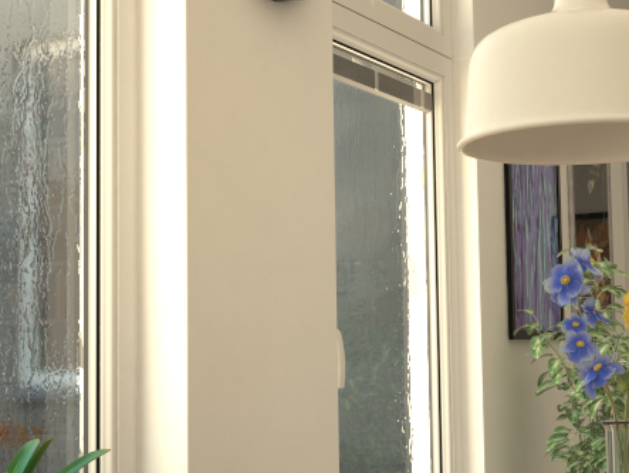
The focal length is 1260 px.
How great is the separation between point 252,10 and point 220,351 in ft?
2.78

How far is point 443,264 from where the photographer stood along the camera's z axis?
4.22m

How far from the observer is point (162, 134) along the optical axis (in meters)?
2.88

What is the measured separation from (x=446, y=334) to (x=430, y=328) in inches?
2.8

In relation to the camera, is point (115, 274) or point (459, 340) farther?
point (459, 340)

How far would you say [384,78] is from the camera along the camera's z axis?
3975 mm

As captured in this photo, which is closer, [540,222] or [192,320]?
[192,320]

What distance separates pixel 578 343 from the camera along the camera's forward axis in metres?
1.25

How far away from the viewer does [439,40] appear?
4.28 meters

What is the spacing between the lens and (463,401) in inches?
167

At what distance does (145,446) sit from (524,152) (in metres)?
1.80

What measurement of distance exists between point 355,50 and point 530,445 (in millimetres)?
1652

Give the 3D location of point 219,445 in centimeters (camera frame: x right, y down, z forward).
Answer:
(-22, 48, 288)

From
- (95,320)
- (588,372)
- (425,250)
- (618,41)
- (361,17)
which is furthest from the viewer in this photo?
(425,250)

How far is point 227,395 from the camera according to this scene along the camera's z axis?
292 centimetres

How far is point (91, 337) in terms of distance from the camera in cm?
279

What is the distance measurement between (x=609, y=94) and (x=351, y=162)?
2.74 metres

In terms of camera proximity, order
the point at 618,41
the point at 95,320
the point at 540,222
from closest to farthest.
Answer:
the point at 618,41
the point at 95,320
the point at 540,222

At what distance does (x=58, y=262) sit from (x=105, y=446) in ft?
1.38

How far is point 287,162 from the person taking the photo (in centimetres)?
321

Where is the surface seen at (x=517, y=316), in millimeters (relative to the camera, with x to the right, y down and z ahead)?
(726, 284, 4472)

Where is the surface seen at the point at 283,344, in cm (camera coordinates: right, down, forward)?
(-8, 27, 314)

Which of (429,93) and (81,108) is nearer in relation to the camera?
(81,108)
